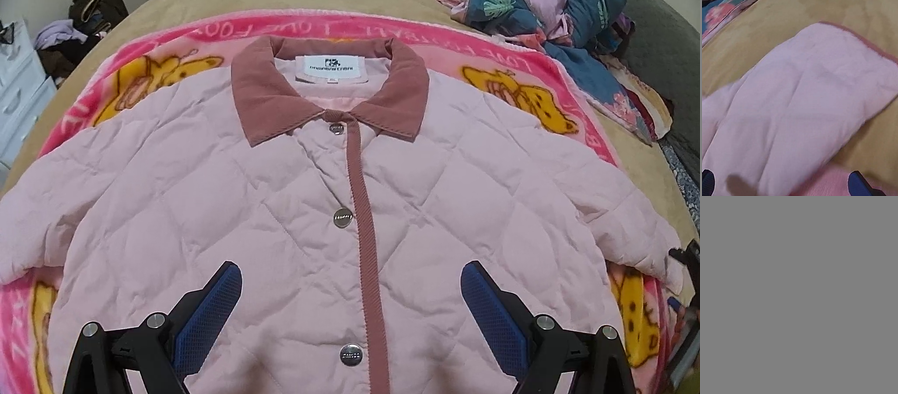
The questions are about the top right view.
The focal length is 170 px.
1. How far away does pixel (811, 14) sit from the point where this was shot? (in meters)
0.28 m.
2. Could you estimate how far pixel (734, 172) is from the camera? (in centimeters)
11 cm.
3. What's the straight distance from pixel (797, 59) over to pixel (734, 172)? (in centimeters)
13 cm.
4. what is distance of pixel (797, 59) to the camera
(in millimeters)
174 mm.
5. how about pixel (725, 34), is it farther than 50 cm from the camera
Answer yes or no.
No.
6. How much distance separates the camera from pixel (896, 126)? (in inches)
5 in.
